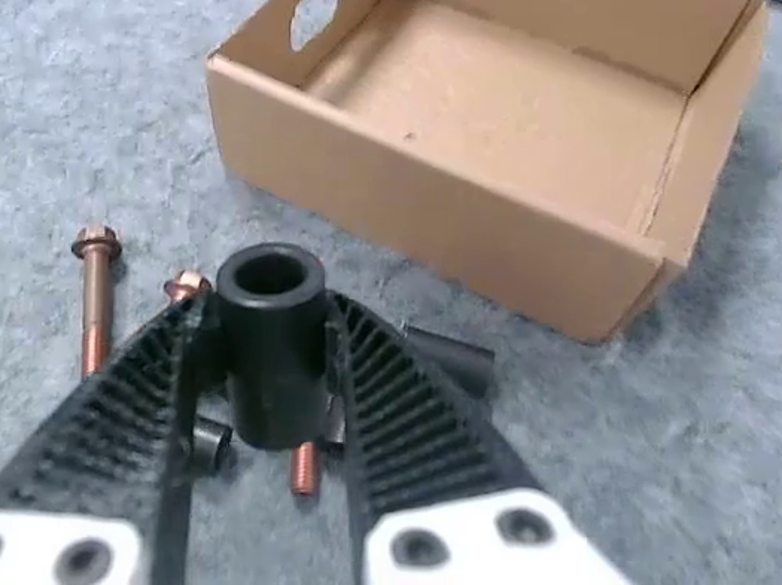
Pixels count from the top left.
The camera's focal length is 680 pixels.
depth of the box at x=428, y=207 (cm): 26.1
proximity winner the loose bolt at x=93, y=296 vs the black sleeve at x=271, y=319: black sleeve
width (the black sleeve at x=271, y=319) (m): 0.018
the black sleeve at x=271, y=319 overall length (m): 0.042
